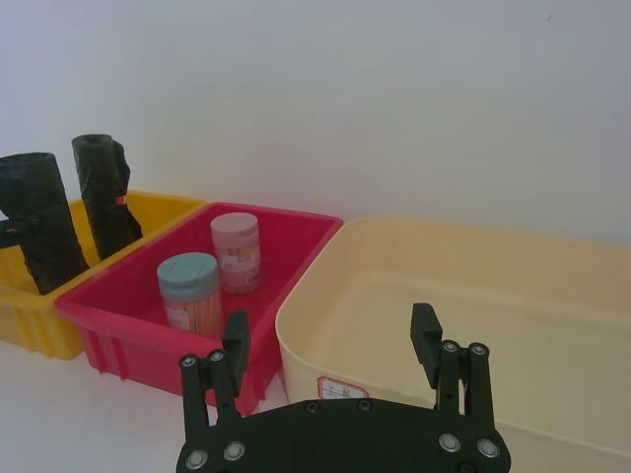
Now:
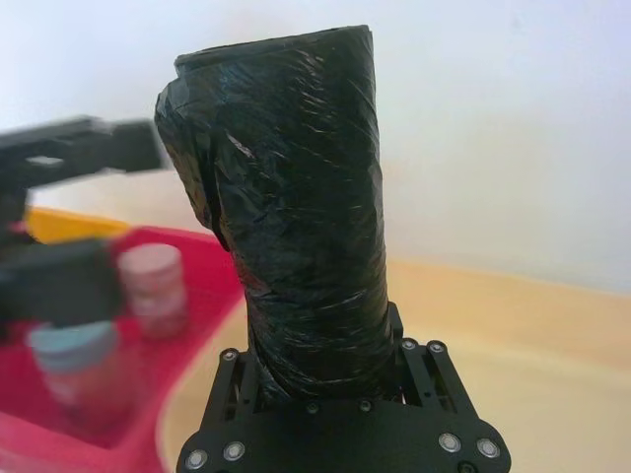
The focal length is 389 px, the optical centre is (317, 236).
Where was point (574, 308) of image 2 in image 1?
[609, 268]
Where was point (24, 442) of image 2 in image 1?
[170, 340]
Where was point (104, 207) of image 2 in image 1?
[177, 190]
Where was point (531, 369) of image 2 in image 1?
[570, 323]
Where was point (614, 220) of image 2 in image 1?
out of view
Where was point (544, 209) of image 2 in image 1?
[580, 180]
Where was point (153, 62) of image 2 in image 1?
[230, 60]
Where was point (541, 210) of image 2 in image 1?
[578, 181]
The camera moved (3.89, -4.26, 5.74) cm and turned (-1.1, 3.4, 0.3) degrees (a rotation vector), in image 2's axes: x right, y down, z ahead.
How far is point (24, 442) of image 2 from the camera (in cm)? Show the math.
Match in image 1: (170, 340)
Lens distortion: small
Corrected for the turn = (170, 340) rotated by (1.1, -3.4, -0.3) degrees = (144, 335)
Shift in x = 144 − 24 = 120 px
Pixels from centre = 144 − 317 = -173 px
Depth = (focal length × move right − pixels from centre × move ahead) ÷ shift = (389 × 3.89 − (-173) × 5.74) ÷ 120 = (1513.21 − (-993.02)) ÷ 120 = 2506.23 ÷ 120 = 20.9 cm
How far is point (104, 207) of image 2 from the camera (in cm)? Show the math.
Match in image 1: (177, 190)
Lens distortion: small
Corrected for the turn = (177, 190) rotated by (1.1, -3.4, -0.3) degrees = (150, 182)
Shift in x = 150 − 104 = 46 px
Pixels from centre = 150 − 317 = -167 px
Depth = (focal length × move right − pixels from centre × move ahead) ÷ shift = (389 × 3.89 − (-167) × 5.74) ÷ 46 = (1513.21 − (-958.58)) ÷ 46 = 2471.79 ÷ 46 = 53.7 cm
